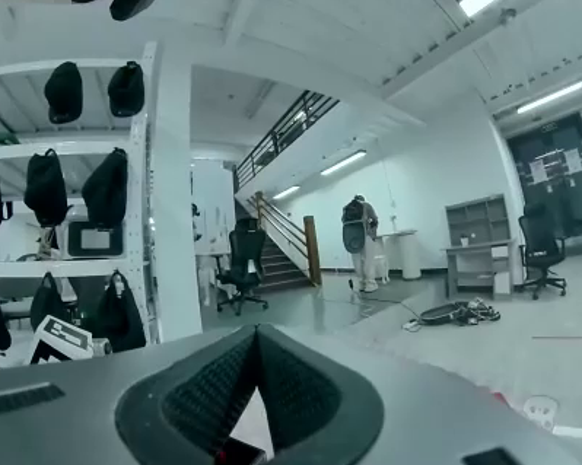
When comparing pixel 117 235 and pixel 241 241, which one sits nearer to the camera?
pixel 117 235

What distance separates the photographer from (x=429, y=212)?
3.402 m

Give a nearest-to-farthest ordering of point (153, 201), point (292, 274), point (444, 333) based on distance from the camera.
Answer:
point (153, 201) < point (444, 333) < point (292, 274)

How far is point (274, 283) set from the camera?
384.0cm

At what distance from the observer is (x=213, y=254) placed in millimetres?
3122

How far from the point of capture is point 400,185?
380.1 centimetres

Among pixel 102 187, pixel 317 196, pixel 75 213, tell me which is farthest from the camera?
pixel 317 196

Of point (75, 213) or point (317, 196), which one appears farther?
point (317, 196)

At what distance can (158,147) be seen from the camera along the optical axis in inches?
42.94

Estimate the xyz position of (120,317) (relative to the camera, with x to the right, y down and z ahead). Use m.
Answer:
(-0.515, 0.274, 0.540)

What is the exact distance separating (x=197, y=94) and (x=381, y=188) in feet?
12.620

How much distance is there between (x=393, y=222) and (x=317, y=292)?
6.153 feet

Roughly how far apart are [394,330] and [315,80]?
2728 millimetres

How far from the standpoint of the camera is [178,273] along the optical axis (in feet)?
3.584

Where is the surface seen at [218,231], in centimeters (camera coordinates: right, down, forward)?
(-117.6, -1.6, 343.0)

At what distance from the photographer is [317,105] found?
3.934m

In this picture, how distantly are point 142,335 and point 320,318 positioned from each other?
1.924 m

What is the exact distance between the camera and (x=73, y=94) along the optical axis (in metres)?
0.493

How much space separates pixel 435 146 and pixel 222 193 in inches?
142.32

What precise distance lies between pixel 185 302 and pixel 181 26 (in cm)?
213.7

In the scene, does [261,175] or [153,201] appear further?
[261,175]

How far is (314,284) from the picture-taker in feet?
13.378

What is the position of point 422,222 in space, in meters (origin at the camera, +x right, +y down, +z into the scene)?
(2.213, -0.147, 3.519)
